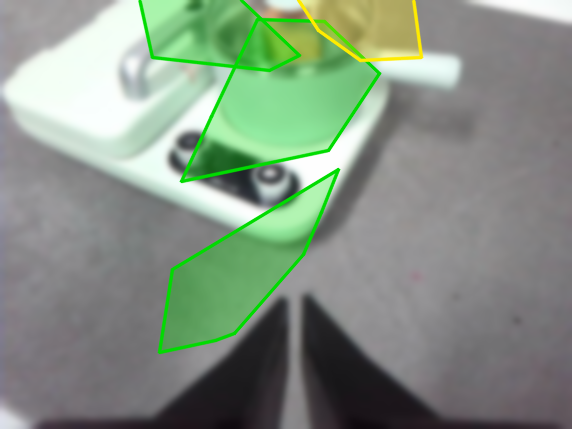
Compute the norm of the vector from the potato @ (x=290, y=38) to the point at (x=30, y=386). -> Close to 36.6 centimeters.
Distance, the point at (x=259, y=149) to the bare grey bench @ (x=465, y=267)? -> Around 22.8 centimeters, point to point.
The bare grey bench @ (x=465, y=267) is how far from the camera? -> I'd say 38.3 centimeters.
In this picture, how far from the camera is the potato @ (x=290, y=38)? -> Around 36.9 centimeters.
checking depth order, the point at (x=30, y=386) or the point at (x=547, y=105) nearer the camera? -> Pretty sure it's the point at (x=30, y=386).
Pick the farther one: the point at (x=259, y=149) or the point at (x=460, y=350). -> The more distant is the point at (x=259, y=149).
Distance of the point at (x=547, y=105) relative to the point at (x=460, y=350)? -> Somewhere around 36.6 centimeters.
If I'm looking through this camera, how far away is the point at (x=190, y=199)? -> Looks like 37.1 centimeters.
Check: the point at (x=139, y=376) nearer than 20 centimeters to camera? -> No.
